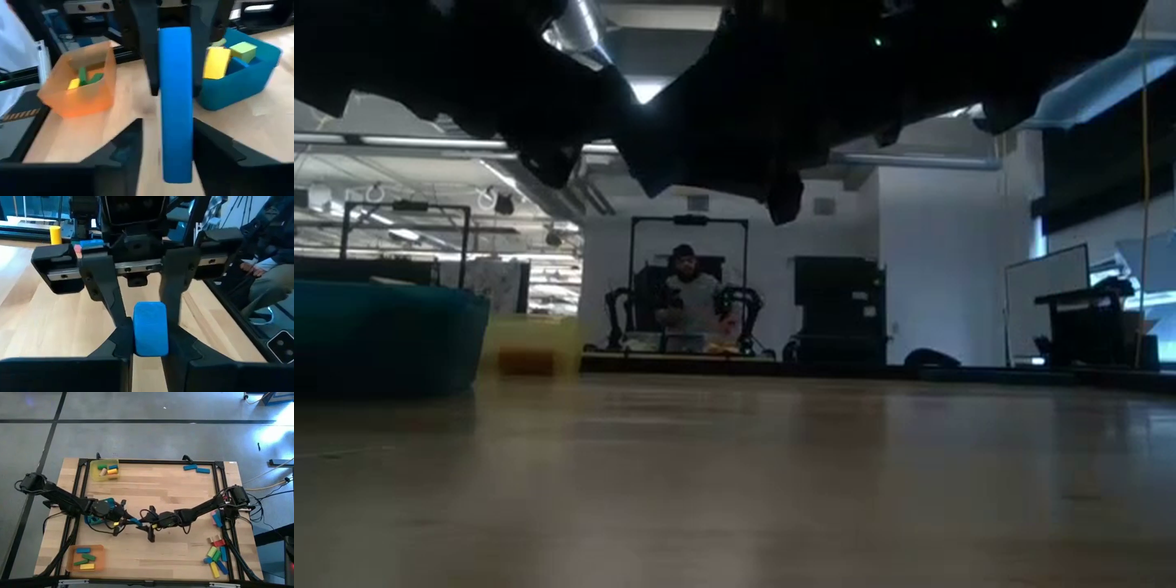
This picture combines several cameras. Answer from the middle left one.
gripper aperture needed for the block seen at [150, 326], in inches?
Roughly 0.6 in
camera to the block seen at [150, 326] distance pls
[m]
Roughly 0.082 m
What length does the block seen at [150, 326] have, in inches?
Roughly 1.0 in
